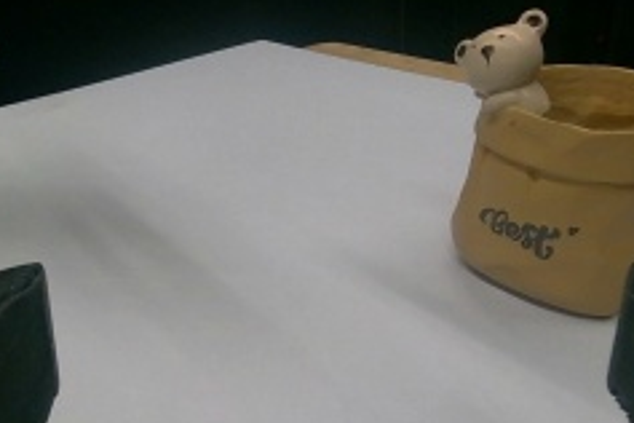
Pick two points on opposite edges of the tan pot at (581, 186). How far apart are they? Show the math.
Physical size ≈ 9.8 cm
Edge pixels: (501, 284), (603, 65)
Apparent size = √((603 − 501)² + (284 − 65)²) = 242 px
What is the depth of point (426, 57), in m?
1.559
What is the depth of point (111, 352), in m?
0.237
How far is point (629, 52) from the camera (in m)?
1.449
